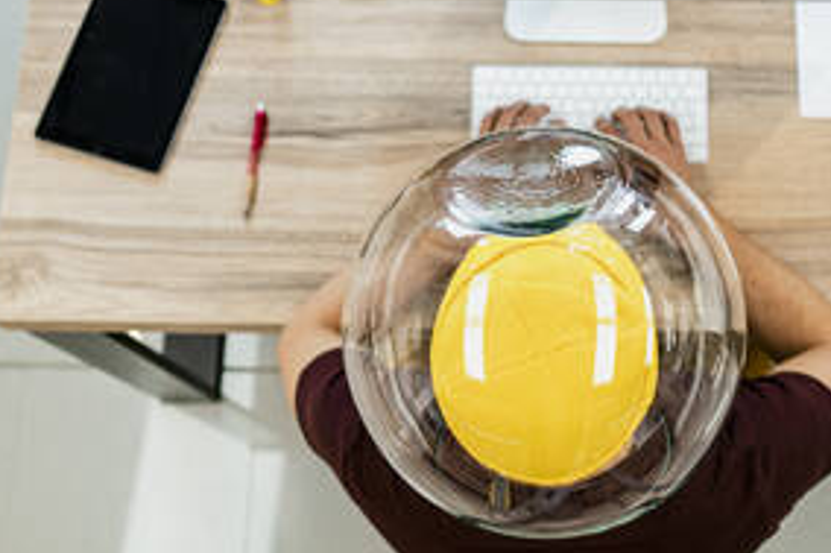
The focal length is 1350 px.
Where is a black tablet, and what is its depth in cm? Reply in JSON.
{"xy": [130, 68], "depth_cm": 166.0}
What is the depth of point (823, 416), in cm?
141.8
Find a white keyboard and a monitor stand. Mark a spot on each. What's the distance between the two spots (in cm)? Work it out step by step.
White keyboard: at (598, 95), depth ≈ 163.6 cm
Monitor stand: at (586, 21), depth ≈ 166.0 cm
Difference in the image plane ≈ 9.1 cm
Depth difference = 166.0 − 163.6 = 2.4 cm
Total distance = √(difference in the image plane² + depth difference²) = √(9.1² + 2.4²) = 9.4 cm
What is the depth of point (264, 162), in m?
1.634
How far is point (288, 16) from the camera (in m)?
1.678
